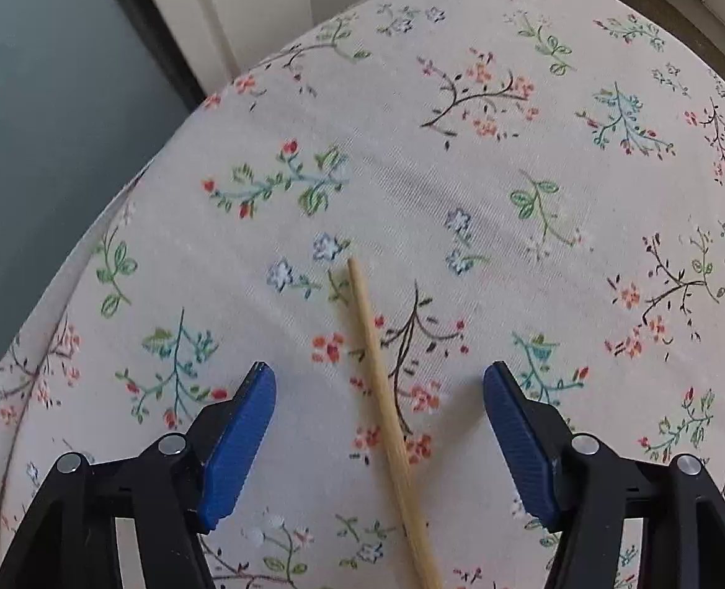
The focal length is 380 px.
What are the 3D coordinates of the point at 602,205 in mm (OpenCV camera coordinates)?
(102, -37, 137)

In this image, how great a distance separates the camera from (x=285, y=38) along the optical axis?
0.510 feet

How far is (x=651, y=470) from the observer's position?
6.4cm

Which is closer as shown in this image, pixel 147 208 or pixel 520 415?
pixel 520 415

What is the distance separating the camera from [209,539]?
0.122m

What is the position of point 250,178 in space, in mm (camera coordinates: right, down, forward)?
(-44, -45, 141)

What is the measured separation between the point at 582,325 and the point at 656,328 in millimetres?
42

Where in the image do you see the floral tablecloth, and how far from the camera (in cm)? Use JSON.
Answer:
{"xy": [508, 149], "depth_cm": 14.1}

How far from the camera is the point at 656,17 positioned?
43.8cm

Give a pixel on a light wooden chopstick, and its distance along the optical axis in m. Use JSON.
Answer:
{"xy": [396, 459], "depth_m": 0.126}

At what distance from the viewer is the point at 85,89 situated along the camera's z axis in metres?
0.102

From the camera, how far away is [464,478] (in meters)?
0.125

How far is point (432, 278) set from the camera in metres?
0.135

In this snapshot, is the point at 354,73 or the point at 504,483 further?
the point at 354,73

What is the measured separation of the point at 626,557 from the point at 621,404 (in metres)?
0.079

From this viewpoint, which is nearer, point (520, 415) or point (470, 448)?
point (520, 415)

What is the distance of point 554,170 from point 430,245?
65 mm

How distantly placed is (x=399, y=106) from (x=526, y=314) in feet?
0.320

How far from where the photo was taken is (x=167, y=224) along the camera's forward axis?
13.9 cm
